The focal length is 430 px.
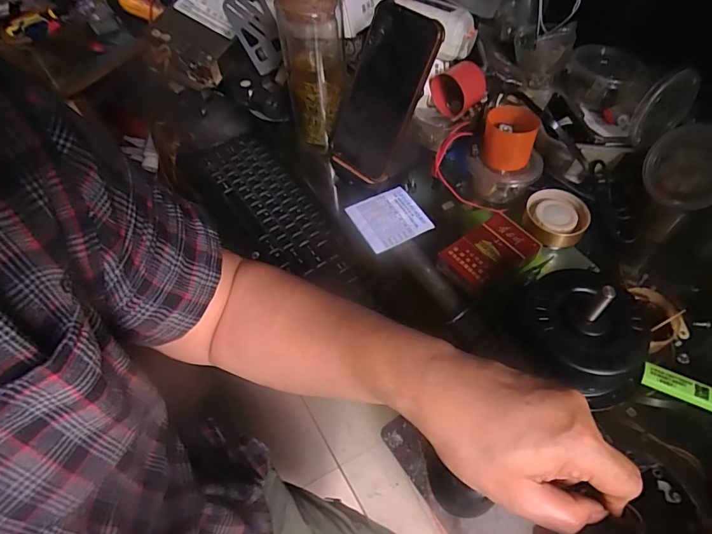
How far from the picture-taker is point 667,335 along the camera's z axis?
339 mm

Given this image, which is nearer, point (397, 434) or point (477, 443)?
point (477, 443)

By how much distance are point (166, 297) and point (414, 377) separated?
0.189 metres

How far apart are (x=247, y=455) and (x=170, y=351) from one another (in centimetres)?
20.8

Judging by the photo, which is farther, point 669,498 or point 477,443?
point 669,498

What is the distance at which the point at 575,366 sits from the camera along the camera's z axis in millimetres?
278

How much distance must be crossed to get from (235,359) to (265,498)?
0.243 meters

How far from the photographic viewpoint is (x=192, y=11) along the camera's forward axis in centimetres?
61.4

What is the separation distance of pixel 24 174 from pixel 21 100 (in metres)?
0.038

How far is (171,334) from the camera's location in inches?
13.72

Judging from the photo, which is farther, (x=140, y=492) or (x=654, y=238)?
(x=654, y=238)

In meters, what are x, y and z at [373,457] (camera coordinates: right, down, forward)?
(0.047, 0.472, 1.063)

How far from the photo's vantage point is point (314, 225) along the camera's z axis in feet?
1.970

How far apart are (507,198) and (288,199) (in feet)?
1.040

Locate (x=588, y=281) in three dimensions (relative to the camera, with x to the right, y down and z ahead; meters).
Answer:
(0.177, 0.011, 0.310)

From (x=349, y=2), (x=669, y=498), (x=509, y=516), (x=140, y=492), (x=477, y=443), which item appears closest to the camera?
(x=477, y=443)

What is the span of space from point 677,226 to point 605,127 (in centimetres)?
13.2

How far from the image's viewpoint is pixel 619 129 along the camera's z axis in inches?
17.27

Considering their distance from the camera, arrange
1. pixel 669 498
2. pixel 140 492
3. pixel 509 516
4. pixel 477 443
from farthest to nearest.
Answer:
pixel 509 516 → pixel 140 492 → pixel 669 498 → pixel 477 443

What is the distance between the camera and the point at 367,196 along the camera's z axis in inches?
18.95

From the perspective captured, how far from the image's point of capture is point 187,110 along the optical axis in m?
0.784

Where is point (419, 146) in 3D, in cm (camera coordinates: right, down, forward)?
(7.7, -14.3, 50.4)

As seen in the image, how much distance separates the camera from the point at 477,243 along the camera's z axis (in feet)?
1.326
